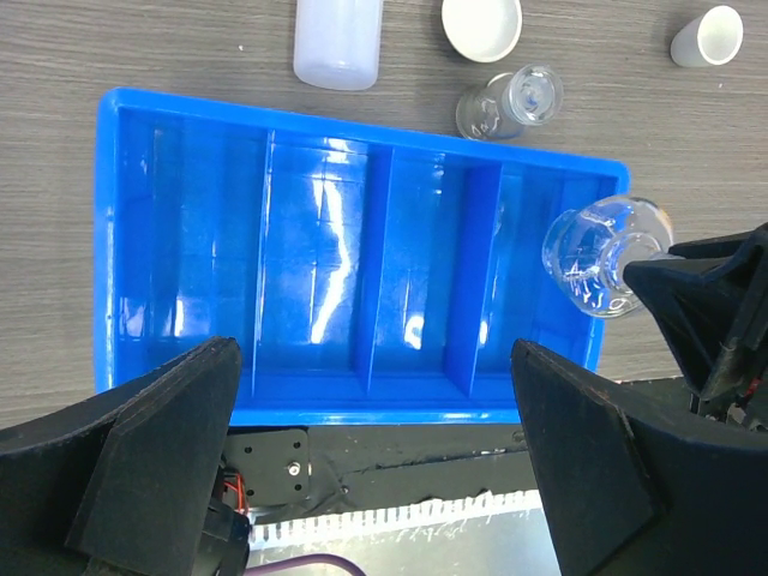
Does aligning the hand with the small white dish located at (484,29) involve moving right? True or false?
True
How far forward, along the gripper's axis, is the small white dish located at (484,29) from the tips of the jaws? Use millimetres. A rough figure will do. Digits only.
305
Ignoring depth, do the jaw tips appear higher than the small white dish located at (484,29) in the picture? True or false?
False
